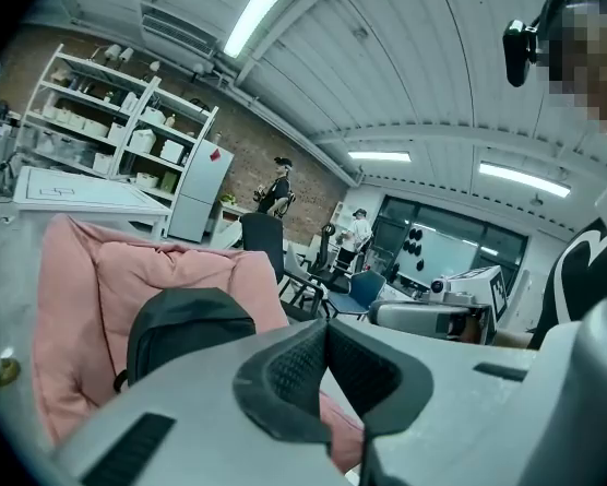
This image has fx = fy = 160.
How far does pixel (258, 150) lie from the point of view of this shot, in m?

3.20 m

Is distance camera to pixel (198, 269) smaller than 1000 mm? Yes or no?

yes

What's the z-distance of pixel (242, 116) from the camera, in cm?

275 cm

